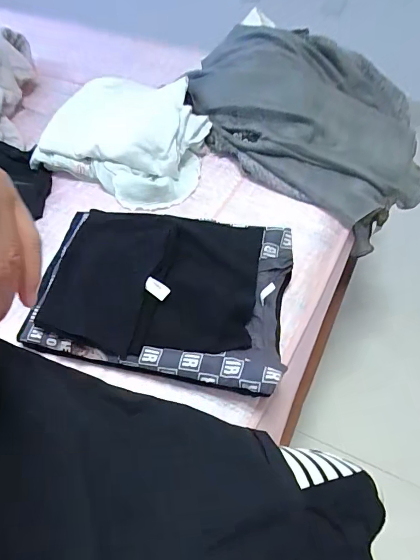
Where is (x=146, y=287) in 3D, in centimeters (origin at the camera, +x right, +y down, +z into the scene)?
(-9.4, 1.3, 54.6)

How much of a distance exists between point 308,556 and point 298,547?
0.049 ft

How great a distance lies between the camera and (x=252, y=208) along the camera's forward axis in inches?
28.51

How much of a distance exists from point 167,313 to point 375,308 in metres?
0.932

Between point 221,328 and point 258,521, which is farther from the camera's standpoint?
point 221,328

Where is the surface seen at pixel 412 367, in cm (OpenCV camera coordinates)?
(63.4, 28.8, 125.8)

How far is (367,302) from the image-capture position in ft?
4.171

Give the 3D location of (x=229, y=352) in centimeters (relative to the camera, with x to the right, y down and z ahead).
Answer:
(2.4, 10.0, 51.3)

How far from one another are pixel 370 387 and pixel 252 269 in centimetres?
90.3

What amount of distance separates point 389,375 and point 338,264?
75.8 cm

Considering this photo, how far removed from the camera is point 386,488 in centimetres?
119.9

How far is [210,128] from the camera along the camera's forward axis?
0.790 m

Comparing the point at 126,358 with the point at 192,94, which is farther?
the point at 192,94

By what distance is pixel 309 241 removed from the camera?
0.688 metres

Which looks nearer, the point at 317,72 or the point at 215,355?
the point at 215,355

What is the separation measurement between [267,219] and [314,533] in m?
0.500

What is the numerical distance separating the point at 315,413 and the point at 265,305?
2.792 ft

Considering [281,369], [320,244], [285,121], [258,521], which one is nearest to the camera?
[258,521]

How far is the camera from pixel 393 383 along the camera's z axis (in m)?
1.261

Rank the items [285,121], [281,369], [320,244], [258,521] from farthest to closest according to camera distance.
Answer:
1. [285,121]
2. [320,244]
3. [281,369]
4. [258,521]

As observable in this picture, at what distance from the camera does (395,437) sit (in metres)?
1.235

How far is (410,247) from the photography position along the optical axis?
4.038 feet

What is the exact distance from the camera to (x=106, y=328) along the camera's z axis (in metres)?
0.523
